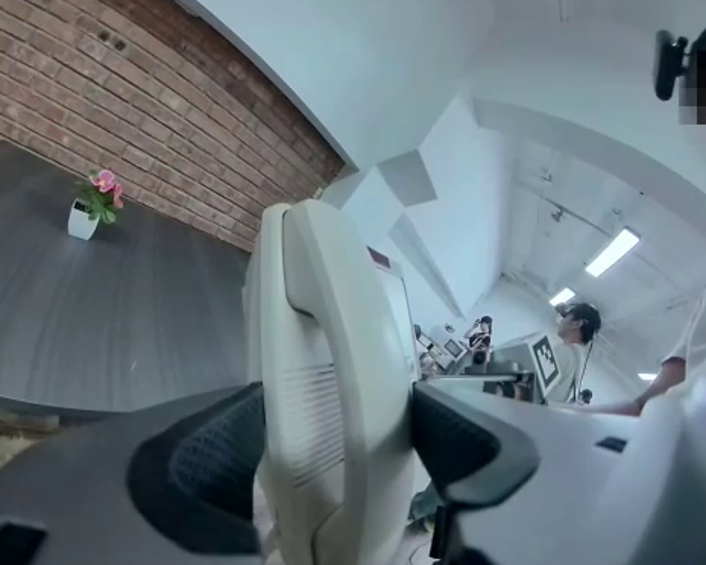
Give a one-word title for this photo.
Telephone
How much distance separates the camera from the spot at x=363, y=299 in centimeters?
8.9 cm
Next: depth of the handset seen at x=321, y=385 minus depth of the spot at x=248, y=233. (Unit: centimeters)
-91.9 cm
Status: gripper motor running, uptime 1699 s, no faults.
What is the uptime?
1699 s
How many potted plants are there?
There is one potted plant.
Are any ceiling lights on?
Yes, bright rectangular ceiling lights are on at the right.
